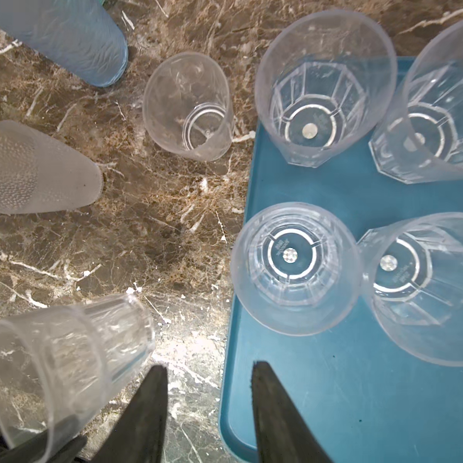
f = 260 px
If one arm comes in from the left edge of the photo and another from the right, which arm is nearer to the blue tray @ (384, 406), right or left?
right
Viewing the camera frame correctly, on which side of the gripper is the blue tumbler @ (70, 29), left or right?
left
